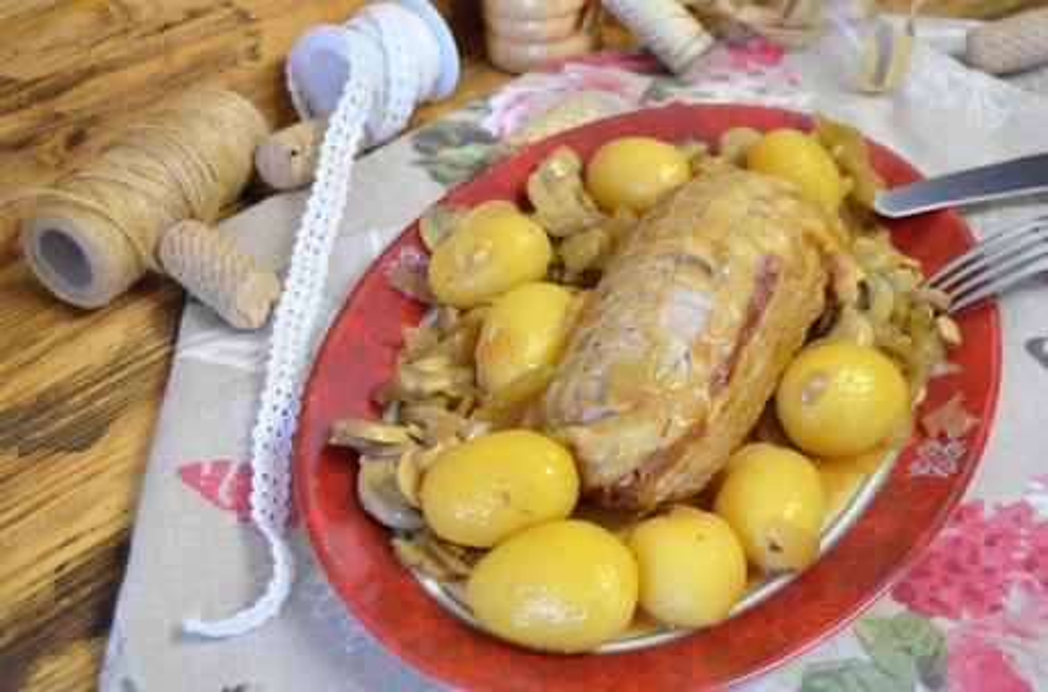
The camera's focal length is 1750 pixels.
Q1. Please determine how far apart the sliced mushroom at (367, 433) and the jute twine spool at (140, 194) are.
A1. roughly 177mm

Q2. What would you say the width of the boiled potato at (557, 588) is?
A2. roughly 40mm

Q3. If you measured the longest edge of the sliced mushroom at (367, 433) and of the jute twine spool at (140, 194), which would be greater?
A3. the jute twine spool

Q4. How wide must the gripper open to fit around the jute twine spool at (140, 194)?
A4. roughly 56mm

